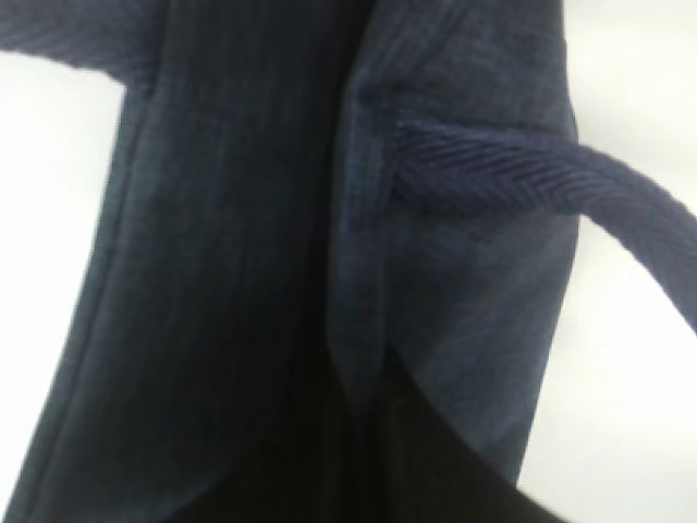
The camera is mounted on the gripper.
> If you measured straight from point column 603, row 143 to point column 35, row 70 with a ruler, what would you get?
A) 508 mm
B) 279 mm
B)
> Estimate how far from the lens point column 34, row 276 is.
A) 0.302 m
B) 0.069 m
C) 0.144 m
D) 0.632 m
A)
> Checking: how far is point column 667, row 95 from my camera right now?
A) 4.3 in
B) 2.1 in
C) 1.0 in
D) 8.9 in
D)
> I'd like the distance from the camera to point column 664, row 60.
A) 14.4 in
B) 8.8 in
B)
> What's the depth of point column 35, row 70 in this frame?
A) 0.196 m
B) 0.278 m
B)
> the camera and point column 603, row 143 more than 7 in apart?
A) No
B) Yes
B)
